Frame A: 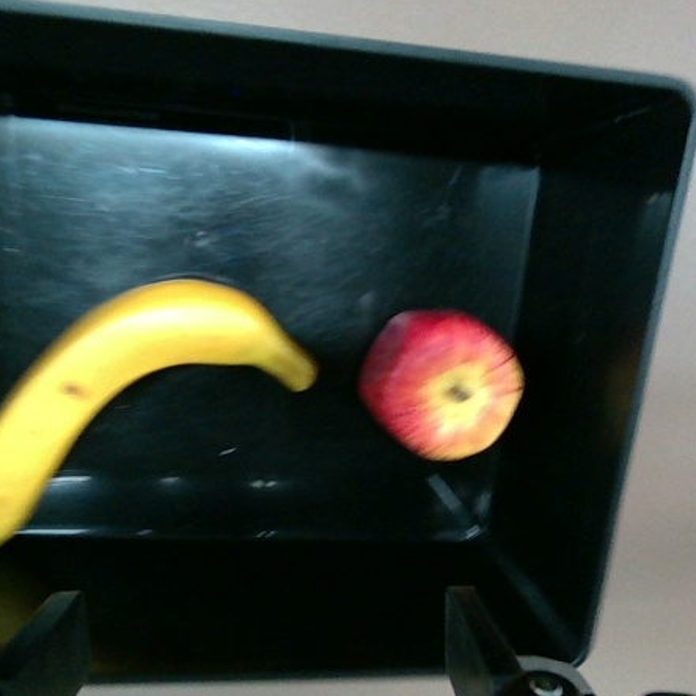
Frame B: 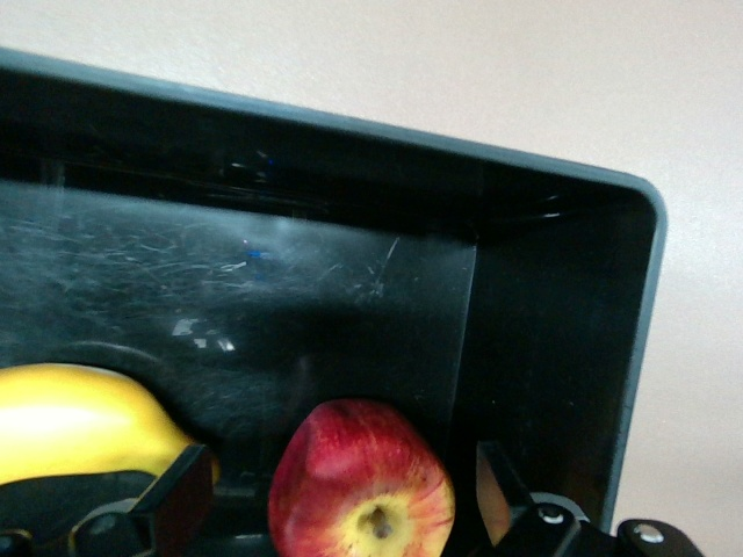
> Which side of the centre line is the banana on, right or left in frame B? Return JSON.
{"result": "left"}
